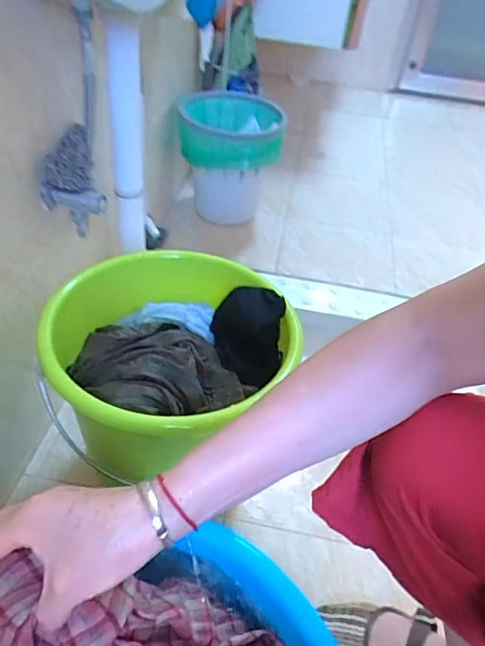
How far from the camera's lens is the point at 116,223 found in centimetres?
92.5

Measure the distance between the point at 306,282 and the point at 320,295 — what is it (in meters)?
0.05

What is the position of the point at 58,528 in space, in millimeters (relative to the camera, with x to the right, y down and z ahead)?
(-112, 125, 299)

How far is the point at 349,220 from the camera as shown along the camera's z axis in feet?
4.51

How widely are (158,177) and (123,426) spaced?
2.967 ft

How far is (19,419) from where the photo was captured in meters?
0.74

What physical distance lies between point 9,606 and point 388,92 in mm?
2395

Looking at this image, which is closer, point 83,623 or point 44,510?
point 44,510

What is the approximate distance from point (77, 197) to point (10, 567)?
48.4 centimetres

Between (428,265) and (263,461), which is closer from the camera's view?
(263,461)

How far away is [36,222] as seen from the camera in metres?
0.67

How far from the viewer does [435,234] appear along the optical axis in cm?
143.7

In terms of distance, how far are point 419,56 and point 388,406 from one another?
2.47 meters

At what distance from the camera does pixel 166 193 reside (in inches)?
51.84

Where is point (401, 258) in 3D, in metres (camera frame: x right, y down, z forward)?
(0.413, -0.168, 1.283)

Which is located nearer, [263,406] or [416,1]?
[263,406]

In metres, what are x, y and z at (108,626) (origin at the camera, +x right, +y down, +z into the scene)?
(-0.093, 0.212, 0.343)

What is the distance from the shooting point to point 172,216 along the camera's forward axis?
1382mm

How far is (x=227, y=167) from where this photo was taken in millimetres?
1147

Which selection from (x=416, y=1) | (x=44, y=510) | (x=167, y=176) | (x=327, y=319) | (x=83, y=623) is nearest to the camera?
(x=44, y=510)

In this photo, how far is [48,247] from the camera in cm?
70.9

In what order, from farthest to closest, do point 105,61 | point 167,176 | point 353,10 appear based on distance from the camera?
point 353,10 > point 167,176 > point 105,61

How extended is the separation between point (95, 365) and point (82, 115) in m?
0.38
